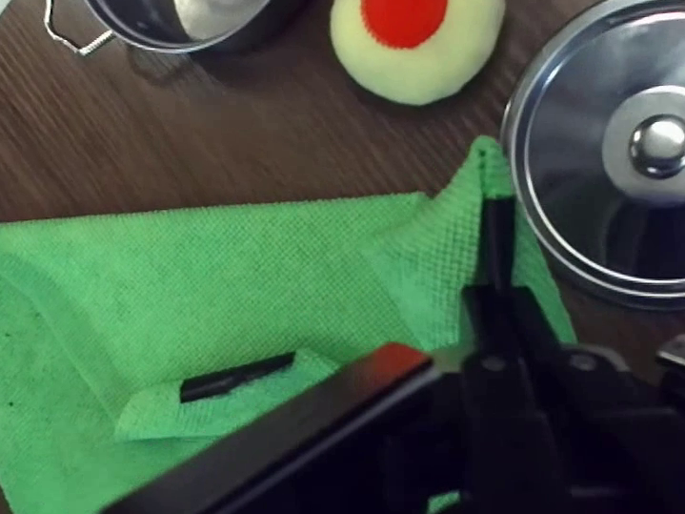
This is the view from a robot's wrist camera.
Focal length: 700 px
The metal lid at 664,143 — depth? Answer in a sentence.
In this image, the depth of the metal lid at 664,143 is roughly 20 cm.
Pixel 613,310 — depth? Answer in a sentence.
In this image, the depth of pixel 613,310 is roughly 22 cm.
Pixel 0,69 — depth? Answer in a sentence.
In this image, the depth of pixel 0,69 is roughly 33 cm.
Pixel 419,70 — depth? Answer in a sentence.
In this image, the depth of pixel 419,70 is roughly 22 cm.
Pixel 504,463 — depth? Answer in a sentence.
In this image, the depth of pixel 504,463 is roughly 9 cm.
Pixel 515,50 — depth? Answer in a sentence.
In this image, the depth of pixel 515,50 is roughly 23 cm.
Along the viewing direction, how far away is pixel 349,67? Answer in a sentence.
Looking through the camera, pixel 349,67 is about 23 cm away.
